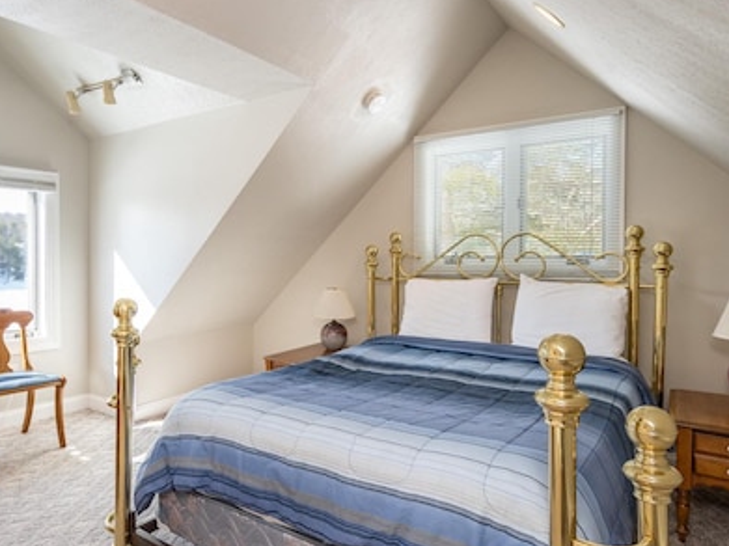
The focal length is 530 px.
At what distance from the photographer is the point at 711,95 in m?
2.14

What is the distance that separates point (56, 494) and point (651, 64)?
346cm

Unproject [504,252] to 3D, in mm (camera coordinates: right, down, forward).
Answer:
(941, -132, 3774)

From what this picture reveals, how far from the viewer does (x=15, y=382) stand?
312 cm

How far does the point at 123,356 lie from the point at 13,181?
2435mm

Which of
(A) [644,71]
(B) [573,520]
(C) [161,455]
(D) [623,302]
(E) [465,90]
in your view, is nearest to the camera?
(B) [573,520]

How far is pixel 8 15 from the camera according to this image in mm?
1975

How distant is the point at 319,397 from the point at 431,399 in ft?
1.49

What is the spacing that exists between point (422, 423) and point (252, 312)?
3.18m

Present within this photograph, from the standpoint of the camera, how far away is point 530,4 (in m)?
2.75

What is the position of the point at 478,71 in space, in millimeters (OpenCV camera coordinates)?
(775, -1402, 3883)

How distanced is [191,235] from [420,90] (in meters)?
1.81

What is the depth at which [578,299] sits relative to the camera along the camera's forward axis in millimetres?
3159

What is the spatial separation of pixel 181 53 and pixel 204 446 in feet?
5.68

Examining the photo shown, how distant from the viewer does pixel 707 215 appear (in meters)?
3.20

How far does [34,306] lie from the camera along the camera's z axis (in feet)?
12.7

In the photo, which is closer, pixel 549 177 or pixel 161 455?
pixel 161 455

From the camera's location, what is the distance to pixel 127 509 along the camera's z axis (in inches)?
79.2

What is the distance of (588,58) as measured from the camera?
2.95m

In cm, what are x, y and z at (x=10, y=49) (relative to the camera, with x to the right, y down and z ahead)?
(-242, -152, 345)

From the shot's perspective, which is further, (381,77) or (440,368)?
(381,77)

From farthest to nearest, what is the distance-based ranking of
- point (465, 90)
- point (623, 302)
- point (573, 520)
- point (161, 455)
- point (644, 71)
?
point (465, 90), point (623, 302), point (644, 71), point (161, 455), point (573, 520)

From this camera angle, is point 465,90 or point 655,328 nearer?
point 655,328
